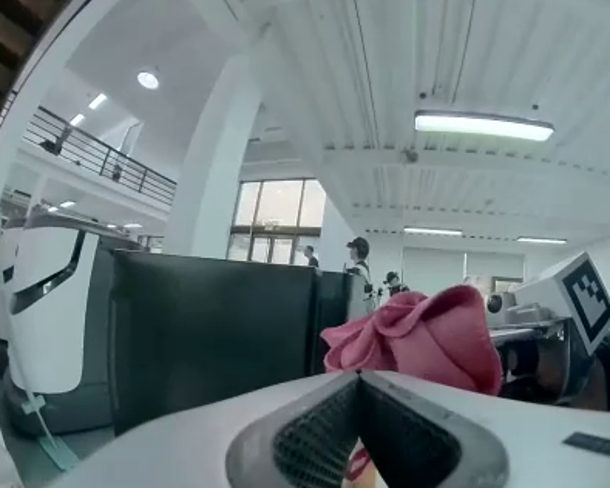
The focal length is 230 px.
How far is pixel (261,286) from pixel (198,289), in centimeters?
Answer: 9.2 centimeters.
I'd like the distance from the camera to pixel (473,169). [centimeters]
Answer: 220.9 centimeters.
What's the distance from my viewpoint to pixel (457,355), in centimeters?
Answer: 9.3 centimeters.
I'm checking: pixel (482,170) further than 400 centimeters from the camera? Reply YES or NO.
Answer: NO.
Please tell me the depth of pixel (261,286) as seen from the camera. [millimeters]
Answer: 262 millimeters.
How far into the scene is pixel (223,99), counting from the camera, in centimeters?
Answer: 132.3 centimeters.
